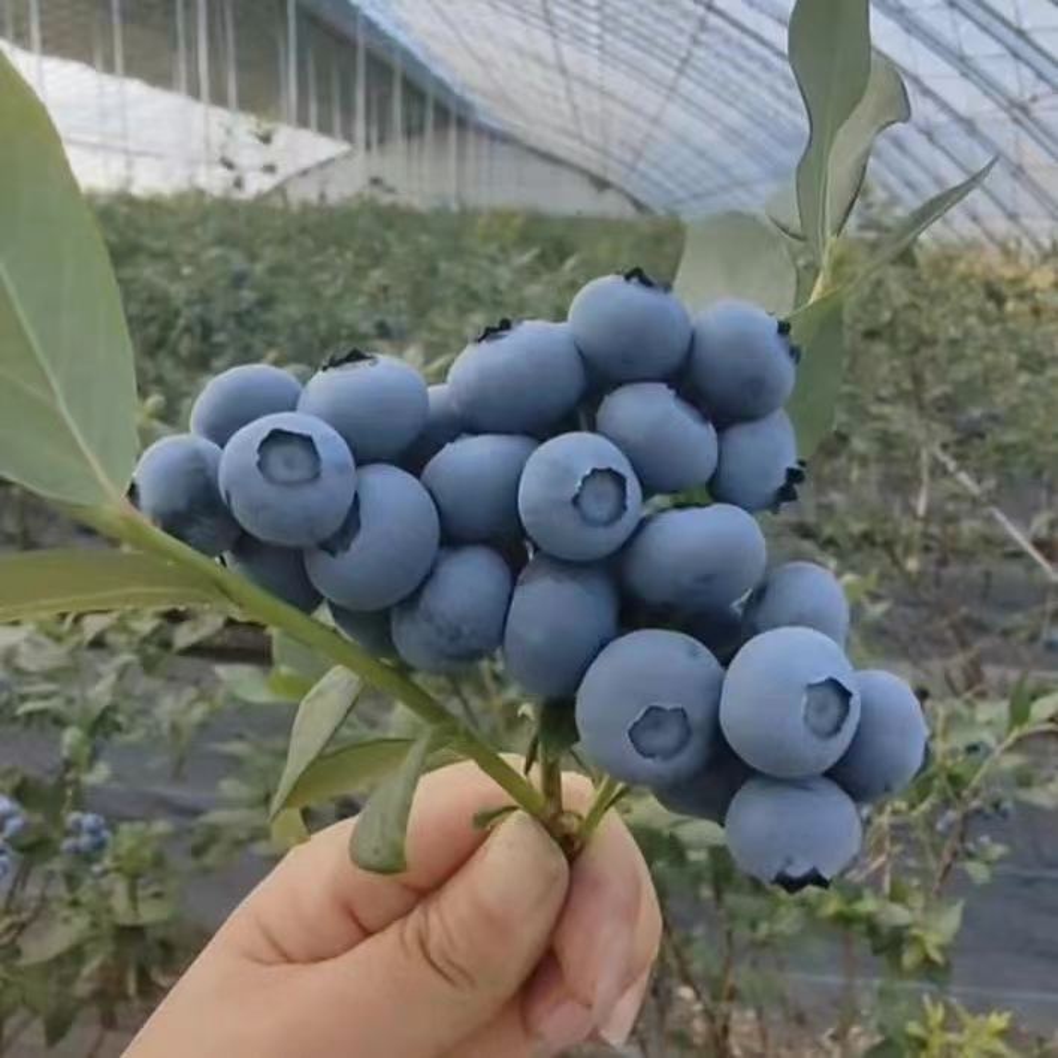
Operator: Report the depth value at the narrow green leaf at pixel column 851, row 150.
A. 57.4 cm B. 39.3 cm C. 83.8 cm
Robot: B
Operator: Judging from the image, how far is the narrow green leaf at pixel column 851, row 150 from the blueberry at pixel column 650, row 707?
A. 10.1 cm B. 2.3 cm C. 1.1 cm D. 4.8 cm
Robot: A
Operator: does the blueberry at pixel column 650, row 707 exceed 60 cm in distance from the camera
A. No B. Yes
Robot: A
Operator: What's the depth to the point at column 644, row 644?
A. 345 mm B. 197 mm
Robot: A
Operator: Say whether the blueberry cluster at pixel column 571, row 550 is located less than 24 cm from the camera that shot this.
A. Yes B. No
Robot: B
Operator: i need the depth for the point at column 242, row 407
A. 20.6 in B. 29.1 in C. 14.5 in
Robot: C
